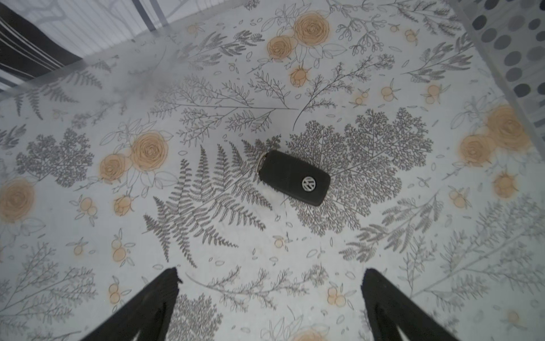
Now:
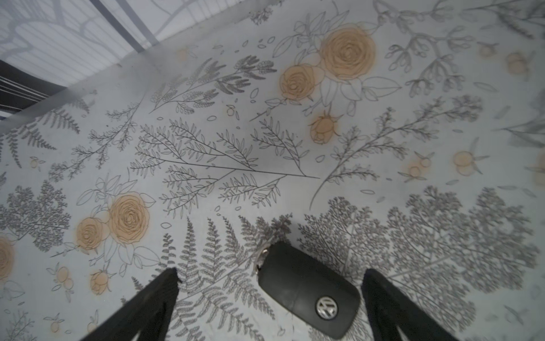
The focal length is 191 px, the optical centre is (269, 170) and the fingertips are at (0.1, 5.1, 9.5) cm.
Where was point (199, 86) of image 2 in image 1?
[207, 51]
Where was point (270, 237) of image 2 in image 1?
[265, 152]
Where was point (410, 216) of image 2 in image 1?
[358, 128]
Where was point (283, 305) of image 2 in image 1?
[278, 189]
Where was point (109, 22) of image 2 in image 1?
[133, 2]
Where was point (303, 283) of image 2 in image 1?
[292, 169]
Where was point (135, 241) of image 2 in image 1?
[156, 168]
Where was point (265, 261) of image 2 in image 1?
[263, 163]
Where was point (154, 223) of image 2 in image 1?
[173, 152]
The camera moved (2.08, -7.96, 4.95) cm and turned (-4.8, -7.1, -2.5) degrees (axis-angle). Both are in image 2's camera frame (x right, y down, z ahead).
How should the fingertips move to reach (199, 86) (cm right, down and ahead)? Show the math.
In image 1: (207, 51)
Lens distortion: small, but non-square pixels can throw off triangulation
Estimated depth ≈ 16.1 cm
Right of the camera ≈ -5.9 cm
Down from the camera ≈ -6.6 cm
Offset = (right, down, depth) - fingertips = (-5.9, -6.6, 16.1) - (0.1, 5.1, 9.5) = (-6.0, -11.7, 6.6) cm
Between the fingers? no
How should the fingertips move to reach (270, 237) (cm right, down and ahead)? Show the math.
In image 1: (265, 152)
Lens distortion: small
Without the rotation = (265, 152) rotated by (4.8, 7.1, 2.5) degrees = (290, 136)
Shift in y = 136 - 237 = -101 px
Pixels from centre = 136 - 170 = -34 px
Depth = (focal length · move down - pixels from centre · move ahead) / shift = (191 · (-7.96) - (-34) · 4.95) / (-101) = (-1520.36 - (-168.3)) / (-101) = -1352.06 / (-101) = 13.4 cm
Right of the camera ≈ 0.1 cm
Down from the camera ≈ 4.4 cm
Offset = (right, down, depth) - fingertips = (0.1, 4.4, 13.4) - (0.1, 5.1, 9.5) = (0.0, -0.7, 3.9) cm
Between the fingers? no
